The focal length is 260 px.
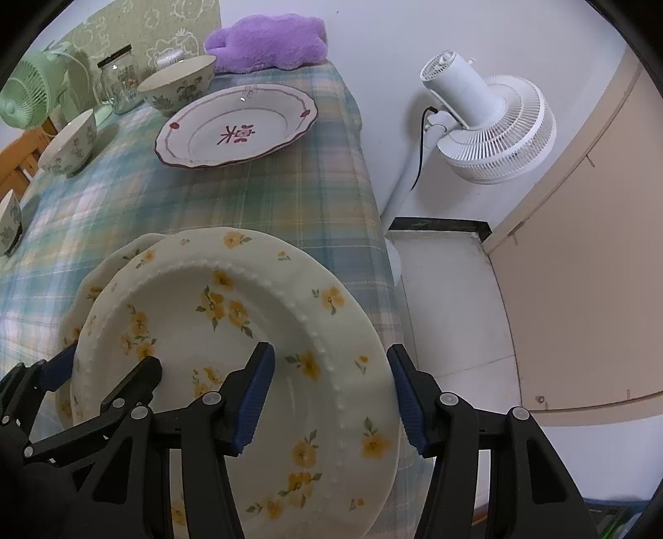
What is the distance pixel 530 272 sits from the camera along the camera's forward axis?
79.8 cm

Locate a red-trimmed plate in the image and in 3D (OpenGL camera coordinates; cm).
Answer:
(236,129), at (-10.5, 17.6, -23.7)

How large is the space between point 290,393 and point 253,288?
0.054 metres

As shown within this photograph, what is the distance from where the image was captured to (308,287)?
11.6 centimetres

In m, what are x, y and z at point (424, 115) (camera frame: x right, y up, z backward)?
(0.184, 0.327, -0.392)

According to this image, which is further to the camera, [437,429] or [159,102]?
[159,102]

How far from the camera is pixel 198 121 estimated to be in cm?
23.1

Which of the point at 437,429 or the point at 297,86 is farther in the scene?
the point at 297,86

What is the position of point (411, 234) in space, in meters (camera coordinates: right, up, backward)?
(0.362, 0.220, -1.078)

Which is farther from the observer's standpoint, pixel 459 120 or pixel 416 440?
pixel 459 120

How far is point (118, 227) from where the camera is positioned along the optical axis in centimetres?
18.5

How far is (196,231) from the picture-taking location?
0.133 metres

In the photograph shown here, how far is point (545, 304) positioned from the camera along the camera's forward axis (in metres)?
0.719

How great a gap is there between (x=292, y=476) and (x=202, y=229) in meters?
0.144

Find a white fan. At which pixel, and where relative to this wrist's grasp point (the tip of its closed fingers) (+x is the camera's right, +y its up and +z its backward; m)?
(489, 125), offset (0.293, 0.330, -0.204)

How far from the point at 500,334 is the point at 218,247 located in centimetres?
117.1

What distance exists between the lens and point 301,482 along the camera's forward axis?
3.76 inches

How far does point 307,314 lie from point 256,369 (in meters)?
0.032

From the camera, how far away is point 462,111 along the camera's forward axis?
341mm
